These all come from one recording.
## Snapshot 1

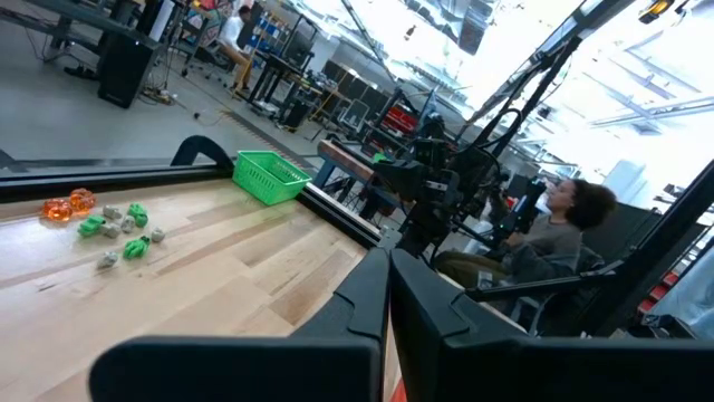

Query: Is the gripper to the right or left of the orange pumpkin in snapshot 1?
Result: Right
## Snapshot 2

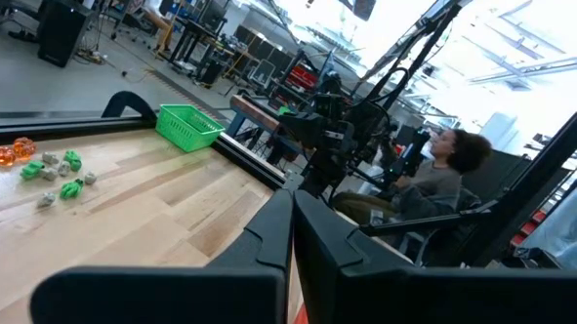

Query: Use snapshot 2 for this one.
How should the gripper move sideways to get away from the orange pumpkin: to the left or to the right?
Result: Right
